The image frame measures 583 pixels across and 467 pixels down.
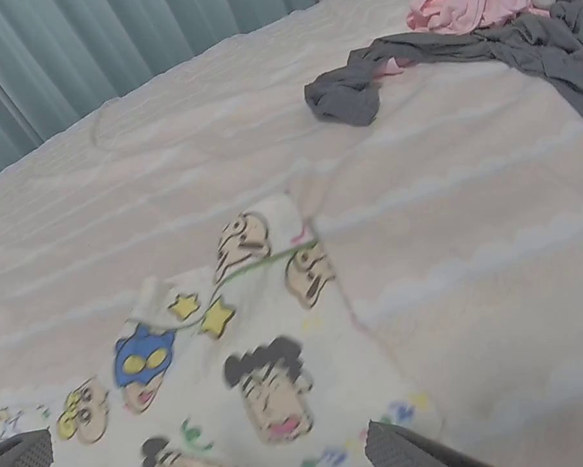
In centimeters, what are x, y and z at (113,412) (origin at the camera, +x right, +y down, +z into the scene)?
(-10.0, 10.5, 16.0)

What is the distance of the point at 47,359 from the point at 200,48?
1.340 meters

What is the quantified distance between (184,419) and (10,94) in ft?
5.093

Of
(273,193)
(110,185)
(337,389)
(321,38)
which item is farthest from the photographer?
(321,38)

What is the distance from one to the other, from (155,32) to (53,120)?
57.1 centimetres

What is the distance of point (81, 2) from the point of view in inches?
37.88

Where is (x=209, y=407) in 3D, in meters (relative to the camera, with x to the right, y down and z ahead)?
(-0.039, 0.091, 0.156)

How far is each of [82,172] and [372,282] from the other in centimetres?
54.6

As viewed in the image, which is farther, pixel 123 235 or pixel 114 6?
pixel 114 6

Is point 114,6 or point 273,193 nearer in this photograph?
point 273,193

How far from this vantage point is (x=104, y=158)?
0.528m

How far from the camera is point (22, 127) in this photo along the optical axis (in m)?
1.113

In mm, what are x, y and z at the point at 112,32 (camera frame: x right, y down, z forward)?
(-640, -804, 1069)

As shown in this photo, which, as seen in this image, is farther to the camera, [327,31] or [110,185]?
[327,31]

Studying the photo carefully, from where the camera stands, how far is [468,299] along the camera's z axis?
0.173 m

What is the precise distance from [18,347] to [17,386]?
53mm

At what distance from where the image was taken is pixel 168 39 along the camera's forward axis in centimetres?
116.6

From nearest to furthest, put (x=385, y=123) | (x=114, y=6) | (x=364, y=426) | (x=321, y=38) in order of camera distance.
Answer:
(x=364, y=426) < (x=385, y=123) < (x=321, y=38) < (x=114, y=6)

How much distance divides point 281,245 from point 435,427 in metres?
0.129

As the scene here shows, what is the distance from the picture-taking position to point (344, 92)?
0.343 m

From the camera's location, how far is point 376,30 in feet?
1.786

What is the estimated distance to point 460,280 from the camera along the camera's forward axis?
0.597 feet

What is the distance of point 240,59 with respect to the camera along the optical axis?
2.344 ft
